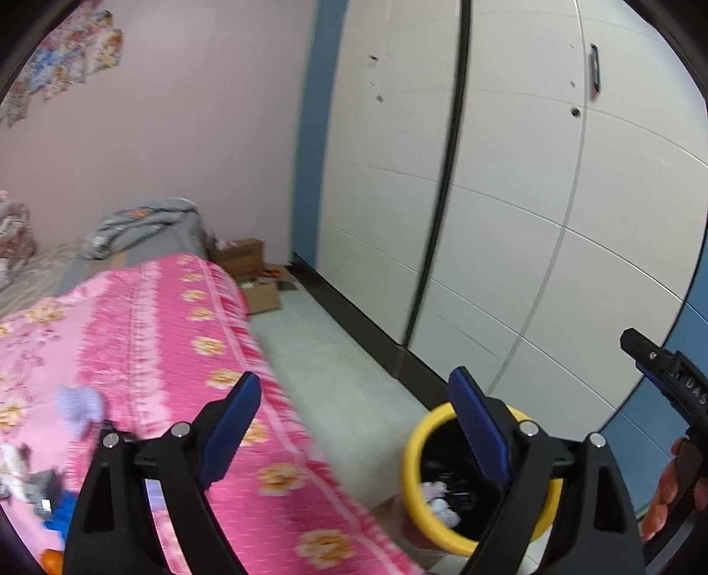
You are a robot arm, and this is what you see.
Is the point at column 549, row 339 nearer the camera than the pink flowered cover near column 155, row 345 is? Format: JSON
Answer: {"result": false}
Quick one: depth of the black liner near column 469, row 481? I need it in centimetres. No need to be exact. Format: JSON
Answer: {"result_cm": 45}
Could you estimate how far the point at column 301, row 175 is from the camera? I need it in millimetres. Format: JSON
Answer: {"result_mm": 1487}
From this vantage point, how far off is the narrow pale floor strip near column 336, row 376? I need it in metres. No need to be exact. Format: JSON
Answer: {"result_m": 1.14}
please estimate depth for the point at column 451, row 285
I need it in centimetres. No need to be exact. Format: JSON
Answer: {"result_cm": 81}
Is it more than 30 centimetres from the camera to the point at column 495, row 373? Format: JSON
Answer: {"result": true}
